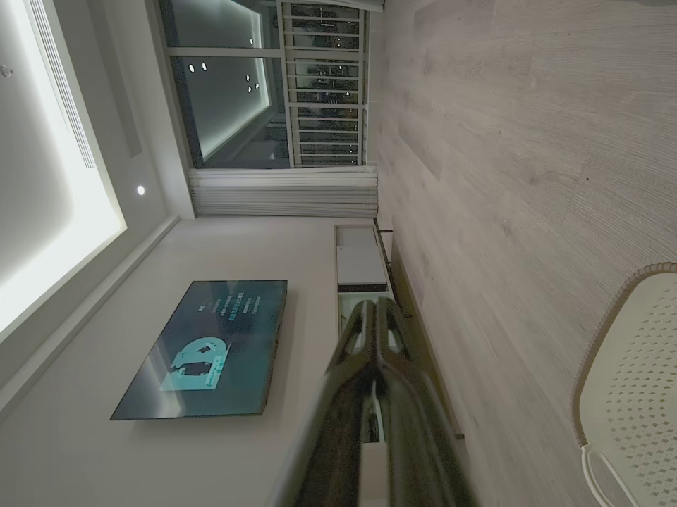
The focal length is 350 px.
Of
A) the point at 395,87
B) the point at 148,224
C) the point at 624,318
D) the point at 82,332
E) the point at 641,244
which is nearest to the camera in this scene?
the point at 624,318

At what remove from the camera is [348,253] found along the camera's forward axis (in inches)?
101.59

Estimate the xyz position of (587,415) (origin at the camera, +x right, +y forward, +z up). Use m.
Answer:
(0.356, 0.467, -0.234)

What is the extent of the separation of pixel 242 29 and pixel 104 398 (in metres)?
3.845

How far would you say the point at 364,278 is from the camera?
228.2 cm

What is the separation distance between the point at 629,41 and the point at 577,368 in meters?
0.623

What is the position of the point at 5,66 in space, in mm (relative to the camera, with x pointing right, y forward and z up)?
(-2455, 2708, 1385)

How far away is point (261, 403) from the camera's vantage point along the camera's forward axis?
1.786 m

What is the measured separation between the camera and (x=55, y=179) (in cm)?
303.0

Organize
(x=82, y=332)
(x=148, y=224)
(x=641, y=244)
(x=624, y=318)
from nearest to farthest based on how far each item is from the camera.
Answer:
(x=624, y=318) → (x=641, y=244) → (x=82, y=332) → (x=148, y=224)

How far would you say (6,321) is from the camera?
7.875 ft

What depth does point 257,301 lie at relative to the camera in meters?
2.539

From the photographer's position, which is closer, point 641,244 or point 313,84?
point 641,244

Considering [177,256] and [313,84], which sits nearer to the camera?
[177,256]

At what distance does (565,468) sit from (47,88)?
410.5 centimetres

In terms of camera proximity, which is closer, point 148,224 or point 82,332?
point 82,332

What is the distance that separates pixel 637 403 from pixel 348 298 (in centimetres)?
172.3

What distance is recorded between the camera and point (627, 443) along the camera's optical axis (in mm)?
440

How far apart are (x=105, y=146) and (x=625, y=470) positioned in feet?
13.521

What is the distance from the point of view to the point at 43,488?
157.4 cm

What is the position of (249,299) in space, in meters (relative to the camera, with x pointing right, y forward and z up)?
(-0.622, 2.561, -0.331)

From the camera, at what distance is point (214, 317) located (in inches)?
94.51

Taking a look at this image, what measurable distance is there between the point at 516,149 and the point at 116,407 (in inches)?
87.09
